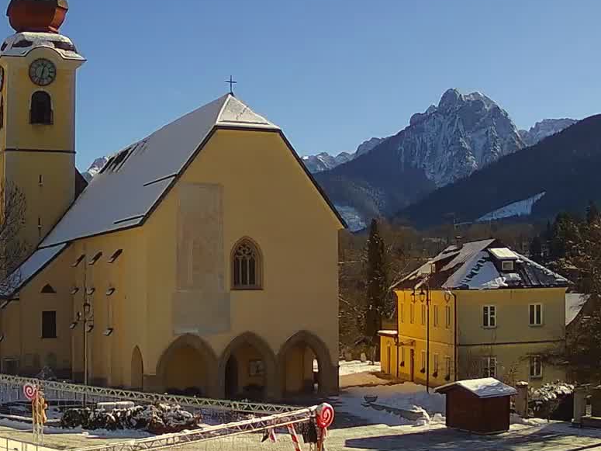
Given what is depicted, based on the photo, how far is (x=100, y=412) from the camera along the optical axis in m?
31.3

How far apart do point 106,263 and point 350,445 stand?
15.7 m

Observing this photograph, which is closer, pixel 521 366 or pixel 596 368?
pixel 596 368

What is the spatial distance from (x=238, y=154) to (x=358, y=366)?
2094 cm

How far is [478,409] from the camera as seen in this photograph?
31.1 metres

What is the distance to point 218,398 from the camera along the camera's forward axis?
3664 cm

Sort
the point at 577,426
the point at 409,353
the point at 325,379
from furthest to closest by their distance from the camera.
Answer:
the point at 409,353, the point at 325,379, the point at 577,426

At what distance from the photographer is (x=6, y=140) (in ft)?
163

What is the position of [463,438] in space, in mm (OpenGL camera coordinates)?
(4795, -6346, -30160)

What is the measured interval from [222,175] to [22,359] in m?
13.7

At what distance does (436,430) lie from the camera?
105 ft

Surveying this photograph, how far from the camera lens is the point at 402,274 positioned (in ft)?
242

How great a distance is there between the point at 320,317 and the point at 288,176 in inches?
223

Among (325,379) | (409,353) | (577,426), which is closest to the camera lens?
(577,426)

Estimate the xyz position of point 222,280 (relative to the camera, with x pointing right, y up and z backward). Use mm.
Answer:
(-2959, -2078, -37499)

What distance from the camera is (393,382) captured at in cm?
4615

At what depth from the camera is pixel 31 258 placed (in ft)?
160

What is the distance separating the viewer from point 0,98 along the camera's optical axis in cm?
5106

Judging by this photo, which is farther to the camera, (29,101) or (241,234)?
(29,101)

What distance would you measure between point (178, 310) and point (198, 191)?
457 cm

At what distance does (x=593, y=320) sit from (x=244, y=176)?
13.6m

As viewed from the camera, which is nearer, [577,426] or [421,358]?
[577,426]

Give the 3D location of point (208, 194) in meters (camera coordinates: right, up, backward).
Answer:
(-3.53, 1.18, -37.60)
